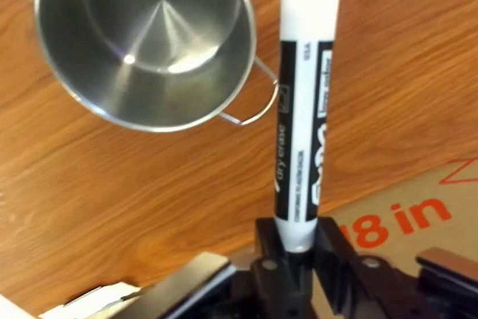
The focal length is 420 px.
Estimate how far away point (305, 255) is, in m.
0.157
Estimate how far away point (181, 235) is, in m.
0.356
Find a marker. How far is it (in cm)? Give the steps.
Pixel: (292, 147)
Opposite edges: (278, 118), (325, 122)
Apparent span = √((325 − 278)² + (122 − 118)²) = 47 px
Physical span ≈ 1.5 cm
Depth = focal length × physical span / apparent span = 420 × 1.5 / 47 = 13.4 cm
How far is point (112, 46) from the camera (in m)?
0.253
